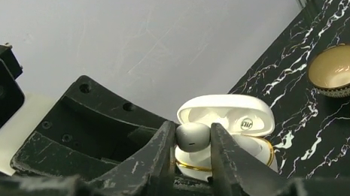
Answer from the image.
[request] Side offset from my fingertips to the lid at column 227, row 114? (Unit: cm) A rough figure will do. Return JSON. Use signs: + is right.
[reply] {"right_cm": 2}
